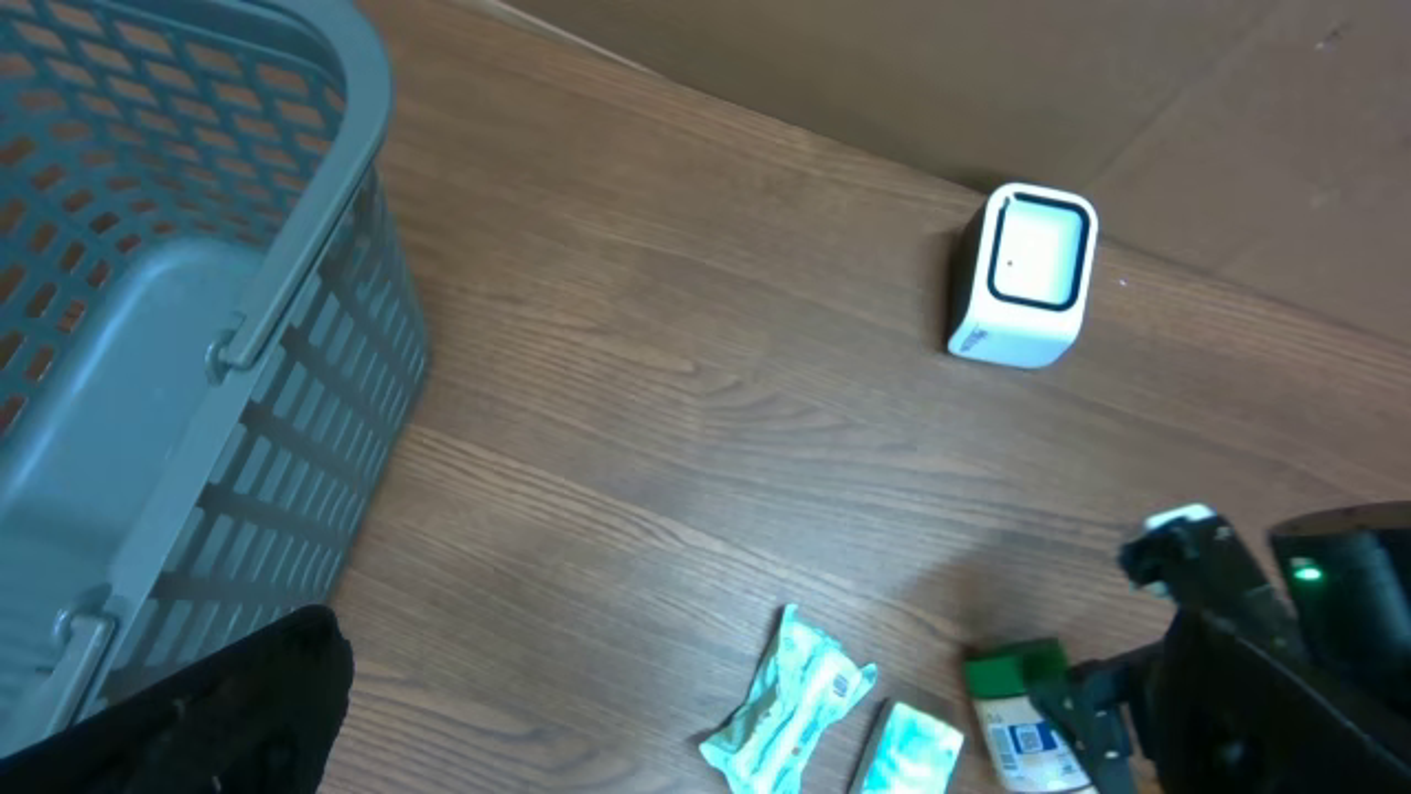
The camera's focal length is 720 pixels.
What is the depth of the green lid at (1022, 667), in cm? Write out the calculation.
Actual span ≈ 6.5 cm
Endpoints: (967, 686), (1064, 654)
Span in the image = √((1064 − 967)² + (686 − 654)²) = 102 px
Depth = focal length × actual span ÷ span in the image = 720 × 6.5 ÷ 102 = 45.9 cm
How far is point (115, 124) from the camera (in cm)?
41.9
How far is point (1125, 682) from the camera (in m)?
0.355
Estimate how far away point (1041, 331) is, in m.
0.548
